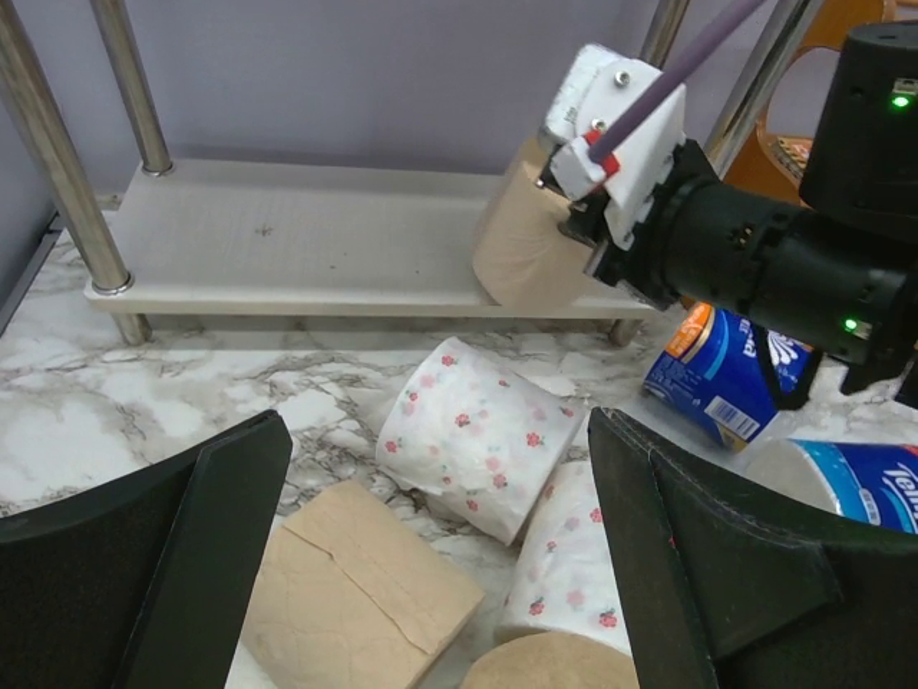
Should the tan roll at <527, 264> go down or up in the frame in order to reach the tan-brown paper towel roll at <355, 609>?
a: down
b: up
a
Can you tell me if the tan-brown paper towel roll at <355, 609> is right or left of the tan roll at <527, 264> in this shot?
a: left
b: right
a
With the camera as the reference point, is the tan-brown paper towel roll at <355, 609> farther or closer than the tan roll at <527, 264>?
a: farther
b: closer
b
